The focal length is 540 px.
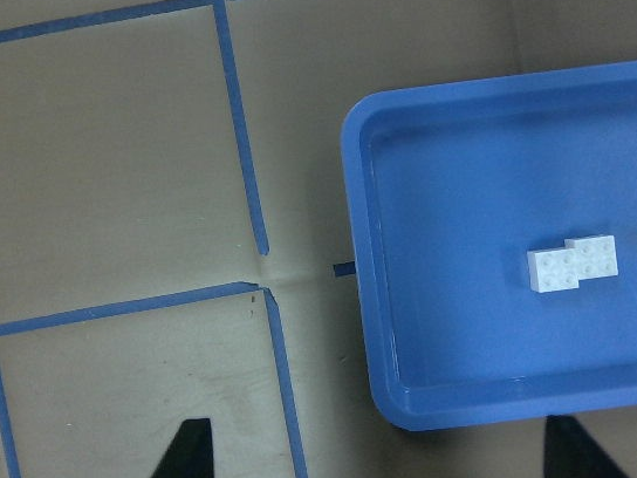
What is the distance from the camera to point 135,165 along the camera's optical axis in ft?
1.499

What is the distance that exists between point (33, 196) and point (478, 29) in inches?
15.56

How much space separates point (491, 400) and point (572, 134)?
0.227m

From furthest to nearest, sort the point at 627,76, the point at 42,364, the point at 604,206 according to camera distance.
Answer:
the point at 42,364 > the point at 604,206 > the point at 627,76

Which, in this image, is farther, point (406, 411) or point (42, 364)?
point (42, 364)

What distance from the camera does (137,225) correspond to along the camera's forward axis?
45.9 cm

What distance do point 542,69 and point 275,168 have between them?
0.774 feet

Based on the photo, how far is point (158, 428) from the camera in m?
0.466

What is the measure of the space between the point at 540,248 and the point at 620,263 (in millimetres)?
68

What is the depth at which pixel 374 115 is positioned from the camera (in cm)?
41.8

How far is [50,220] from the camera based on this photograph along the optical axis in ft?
1.516

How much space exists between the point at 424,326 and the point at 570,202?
0.523 feet

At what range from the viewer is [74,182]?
0.460 m

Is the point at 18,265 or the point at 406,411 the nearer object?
the point at 406,411

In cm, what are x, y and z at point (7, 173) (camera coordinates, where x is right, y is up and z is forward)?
(-26.0, 5.5, 46.2)

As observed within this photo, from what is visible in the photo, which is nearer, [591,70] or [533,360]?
[591,70]

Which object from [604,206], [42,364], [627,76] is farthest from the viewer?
[42,364]

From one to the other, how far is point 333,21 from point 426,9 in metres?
0.078

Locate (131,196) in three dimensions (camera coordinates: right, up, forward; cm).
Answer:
(-15.6, 3.6, 45.8)

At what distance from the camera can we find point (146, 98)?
1.489 feet

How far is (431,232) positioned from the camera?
0.447 meters

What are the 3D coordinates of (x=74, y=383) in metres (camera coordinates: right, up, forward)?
(-0.205, -0.122, 0.468)

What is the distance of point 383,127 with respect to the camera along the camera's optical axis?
439mm
